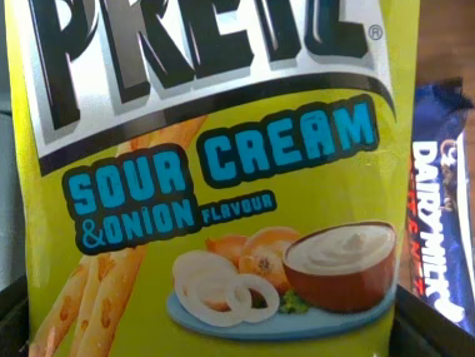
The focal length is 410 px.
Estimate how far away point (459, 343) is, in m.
0.062
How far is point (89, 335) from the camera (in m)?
0.073
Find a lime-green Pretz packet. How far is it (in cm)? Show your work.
Location: (213, 39)
Edges: (16, 150), (408, 150)
Span in the image = 408 - 16 = 392 px
Physical span ~ 7.2 cm
Distance from the camera = focal length * physical span / span in the image = 410 * 7.2 / 392 = 7.5 cm
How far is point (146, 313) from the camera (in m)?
0.071
